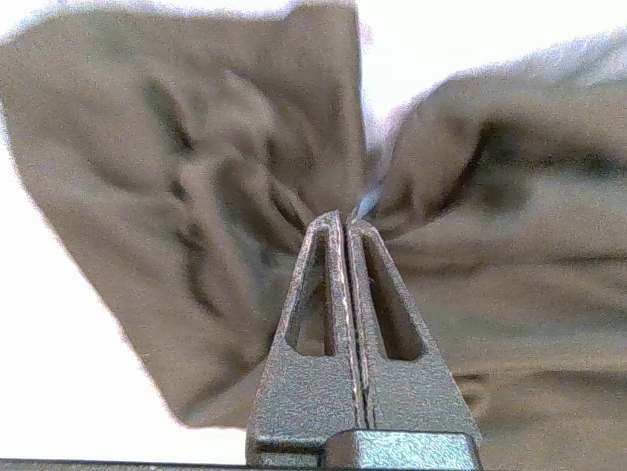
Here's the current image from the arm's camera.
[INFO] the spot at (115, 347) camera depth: 16.1 centimeters
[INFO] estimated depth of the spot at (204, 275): 14.8 centimeters
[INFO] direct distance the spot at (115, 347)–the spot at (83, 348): 1.3 centimeters
